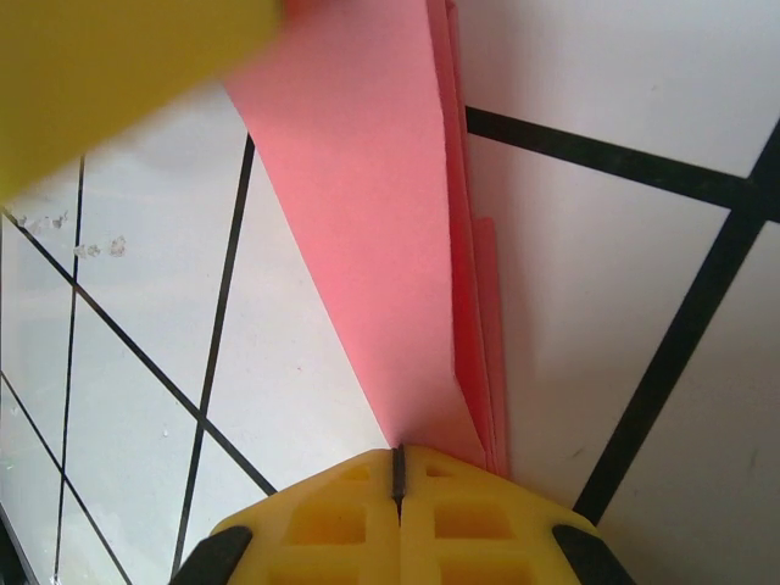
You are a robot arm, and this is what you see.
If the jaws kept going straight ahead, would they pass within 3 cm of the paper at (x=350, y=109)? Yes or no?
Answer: No.
